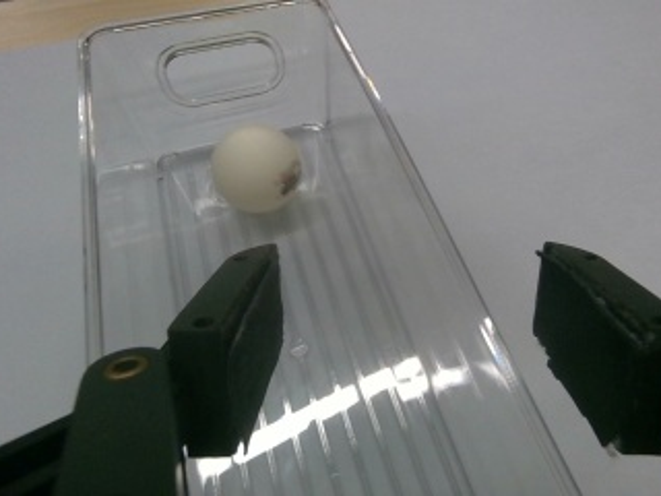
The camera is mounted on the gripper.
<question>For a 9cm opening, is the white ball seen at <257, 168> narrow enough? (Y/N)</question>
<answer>Y</answer>
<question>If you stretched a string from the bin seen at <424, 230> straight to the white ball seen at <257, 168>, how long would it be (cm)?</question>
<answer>8.4cm</answer>
